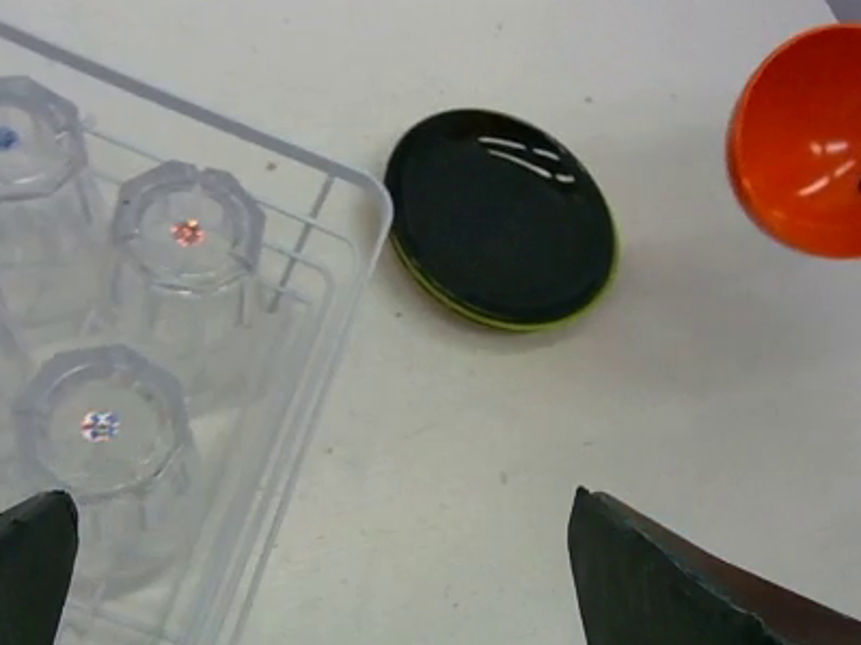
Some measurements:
If you guide a person facing the camera toward the small orange-red bowl seen at 844,93 by clock directions, with 12 straight ahead, is it closer to 3 o'clock or 9 o'clock? -> 9 o'clock
Sorting the image centre and the small orange-red bowl seen at 844,93 by x ascending, which comes first, the centre or the object? -> the centre
